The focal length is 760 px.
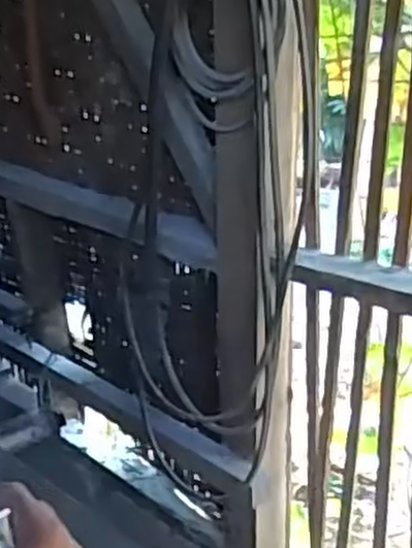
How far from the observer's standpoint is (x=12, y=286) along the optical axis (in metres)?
1.917

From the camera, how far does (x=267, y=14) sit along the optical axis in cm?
97.9

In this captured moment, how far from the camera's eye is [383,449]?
3.884 feet

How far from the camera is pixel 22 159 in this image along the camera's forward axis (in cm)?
164.3

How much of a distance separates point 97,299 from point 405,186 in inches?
30.97

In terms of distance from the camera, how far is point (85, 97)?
1434 millimetres

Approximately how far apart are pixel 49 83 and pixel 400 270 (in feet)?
2.505

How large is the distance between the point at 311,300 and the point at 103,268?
51.8cm

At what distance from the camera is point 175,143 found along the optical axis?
3.882 feet

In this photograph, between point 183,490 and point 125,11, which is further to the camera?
point 183,490

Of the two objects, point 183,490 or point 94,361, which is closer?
point 183,490

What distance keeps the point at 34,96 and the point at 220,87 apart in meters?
0.491

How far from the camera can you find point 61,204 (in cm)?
149.5

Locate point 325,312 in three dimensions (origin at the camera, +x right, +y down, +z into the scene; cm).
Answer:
(18.5, 6.0, 118.1)

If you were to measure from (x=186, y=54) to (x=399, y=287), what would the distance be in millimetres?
440

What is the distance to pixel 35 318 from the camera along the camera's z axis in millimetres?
1685

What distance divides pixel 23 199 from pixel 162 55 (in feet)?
1.810

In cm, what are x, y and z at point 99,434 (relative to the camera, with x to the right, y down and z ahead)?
(-24.8, 37.4, 174.8)

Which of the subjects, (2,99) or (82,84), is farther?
(2,99)

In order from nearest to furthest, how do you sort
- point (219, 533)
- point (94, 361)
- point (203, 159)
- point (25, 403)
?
point (203, 159) < point (219, 533) < point (94, 361) < point (25, 403)

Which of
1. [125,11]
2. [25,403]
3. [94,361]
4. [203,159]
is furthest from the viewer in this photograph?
[25,403]

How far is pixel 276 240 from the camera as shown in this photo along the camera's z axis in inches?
41.30

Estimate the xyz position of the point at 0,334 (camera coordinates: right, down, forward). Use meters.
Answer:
(-0.463, 0.137, 1.706)
